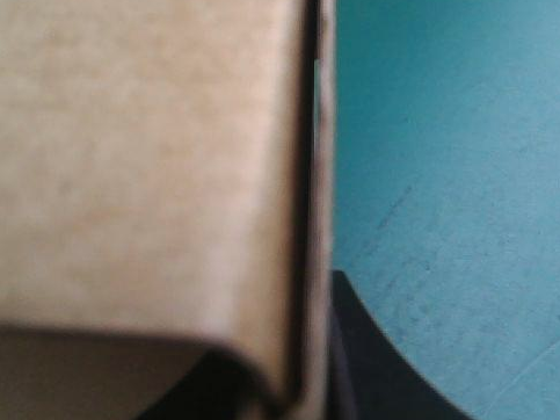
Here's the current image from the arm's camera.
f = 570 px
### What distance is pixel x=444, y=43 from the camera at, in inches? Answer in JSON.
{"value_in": 12.0}

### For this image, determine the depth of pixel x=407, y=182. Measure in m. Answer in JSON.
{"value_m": 0.273}

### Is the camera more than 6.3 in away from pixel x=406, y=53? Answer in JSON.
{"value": true}

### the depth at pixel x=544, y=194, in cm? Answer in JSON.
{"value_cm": 25.9}

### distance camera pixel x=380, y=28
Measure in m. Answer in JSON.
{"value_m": 0.317}

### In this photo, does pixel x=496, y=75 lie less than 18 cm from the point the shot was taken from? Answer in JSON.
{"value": false}

